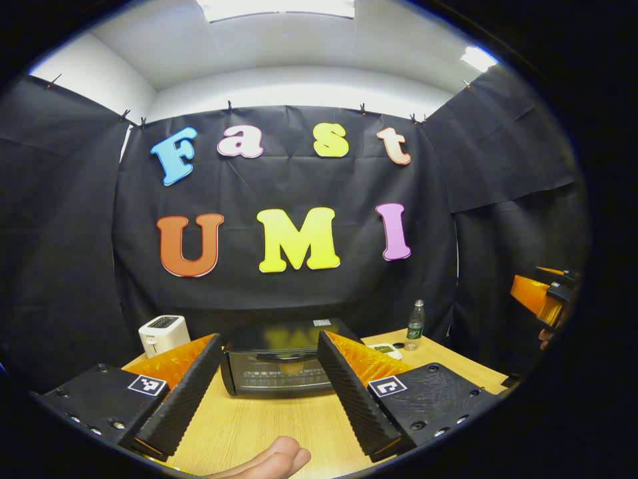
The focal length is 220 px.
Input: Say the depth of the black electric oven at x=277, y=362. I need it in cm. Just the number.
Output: 35.6
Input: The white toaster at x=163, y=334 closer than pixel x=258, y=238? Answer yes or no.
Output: yes
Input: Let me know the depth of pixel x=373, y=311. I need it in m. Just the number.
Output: 0.882
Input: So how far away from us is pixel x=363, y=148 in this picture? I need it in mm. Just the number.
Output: 1031
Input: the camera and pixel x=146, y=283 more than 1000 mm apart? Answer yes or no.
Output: no
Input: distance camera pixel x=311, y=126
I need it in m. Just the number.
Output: 1.003
